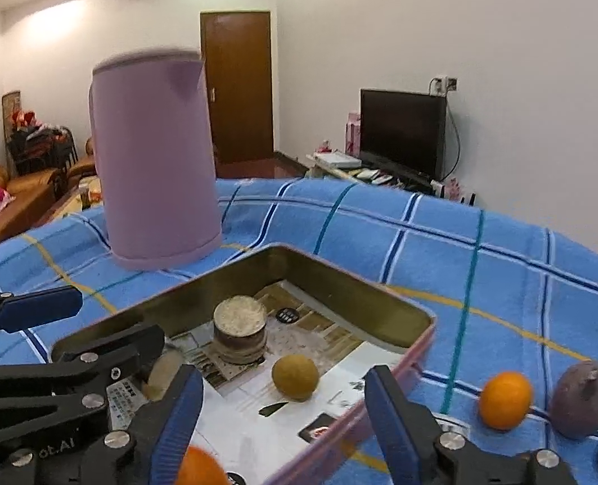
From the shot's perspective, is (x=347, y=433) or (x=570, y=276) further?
(x=570, y=276)

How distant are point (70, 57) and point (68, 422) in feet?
14.983

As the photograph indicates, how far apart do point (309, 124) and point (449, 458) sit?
352.9cm

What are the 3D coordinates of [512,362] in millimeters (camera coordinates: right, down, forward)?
(161, 84, 211)

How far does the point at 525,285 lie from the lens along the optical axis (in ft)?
0.882

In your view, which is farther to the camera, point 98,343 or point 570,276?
point 570,276

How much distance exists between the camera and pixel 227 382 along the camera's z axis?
20.3 cm

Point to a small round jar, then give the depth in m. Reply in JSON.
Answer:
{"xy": [239, 328], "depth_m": 0.207}

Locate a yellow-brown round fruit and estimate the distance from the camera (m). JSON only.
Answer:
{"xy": [294, 377], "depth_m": 0.185}

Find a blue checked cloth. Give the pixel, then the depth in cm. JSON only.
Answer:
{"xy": [530, 278], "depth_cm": 27.1}

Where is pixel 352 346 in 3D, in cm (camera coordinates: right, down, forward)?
(3.9, 7.3, 23.6)

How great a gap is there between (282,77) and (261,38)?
63.1 centimetres

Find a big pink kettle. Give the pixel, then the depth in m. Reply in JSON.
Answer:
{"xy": [157, 165], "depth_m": 0.309}

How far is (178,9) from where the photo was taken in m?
3.303

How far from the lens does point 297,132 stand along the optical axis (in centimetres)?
366.8

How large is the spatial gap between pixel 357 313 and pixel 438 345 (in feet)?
0.220

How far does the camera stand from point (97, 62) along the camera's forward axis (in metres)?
3.180

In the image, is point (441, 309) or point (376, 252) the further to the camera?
point (376, 252)

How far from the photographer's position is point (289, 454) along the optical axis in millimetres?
157

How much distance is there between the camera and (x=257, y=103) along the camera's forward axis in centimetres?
411.8

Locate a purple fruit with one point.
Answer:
(582, 406)

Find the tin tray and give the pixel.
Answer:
(413, 328)

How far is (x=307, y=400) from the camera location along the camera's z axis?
0.192m
